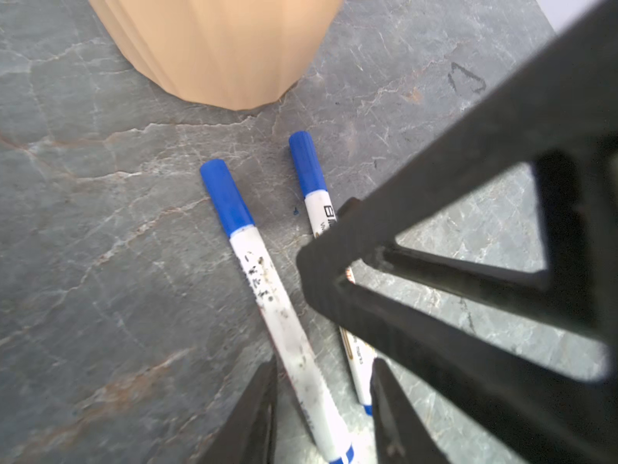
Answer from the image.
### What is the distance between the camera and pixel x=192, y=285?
about 11.9 cm

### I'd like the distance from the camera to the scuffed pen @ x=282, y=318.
about 11.4 cm

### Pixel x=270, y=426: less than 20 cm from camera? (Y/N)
Y

